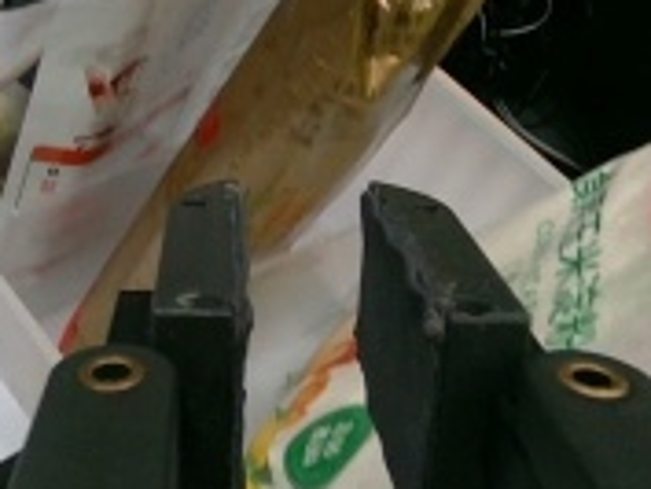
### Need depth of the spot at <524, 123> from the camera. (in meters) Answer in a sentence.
The spot at <524, 123> appears at a camera distance of 1.852 m.

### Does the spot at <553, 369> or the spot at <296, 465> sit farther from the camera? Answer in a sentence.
Of the spot at <553, 369> and the spot at <296, 465>, the camera is farther from the spot at <296, 465>.

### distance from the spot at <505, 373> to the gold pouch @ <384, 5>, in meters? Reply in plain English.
Straight-line distance, the spot at <505, 373> to the gold pouch @ <384, 5>: 0.080 m.

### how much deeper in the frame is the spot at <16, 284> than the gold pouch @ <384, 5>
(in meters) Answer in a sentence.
The spot at <16, 284> is farther from the camera than the gold pouch @ <384, 5> by 0.082 m.

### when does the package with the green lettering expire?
Can't tell from the photo.

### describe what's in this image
Two black gripper fingers point at a pile of plastic packages, including a shiny gold-brown one and white ones with red or green printing, with a white surface partly visible underneath.

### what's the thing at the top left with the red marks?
A white plastic package.

